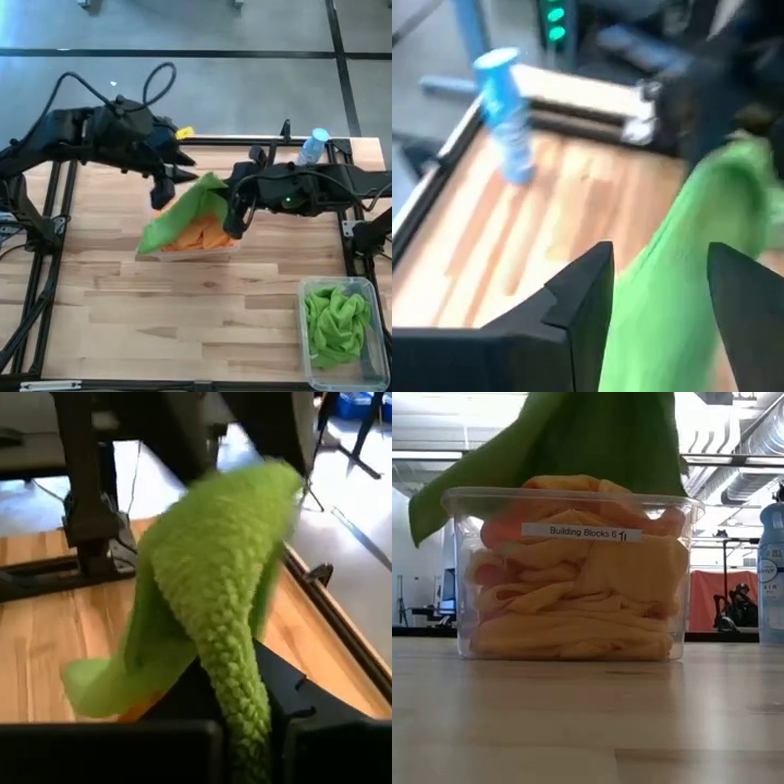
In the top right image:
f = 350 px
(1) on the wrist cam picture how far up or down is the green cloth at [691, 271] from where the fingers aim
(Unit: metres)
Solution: 0.023m down
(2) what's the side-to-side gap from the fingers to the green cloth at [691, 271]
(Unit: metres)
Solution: 0.014m to the right
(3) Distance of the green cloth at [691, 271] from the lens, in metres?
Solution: 0.146m
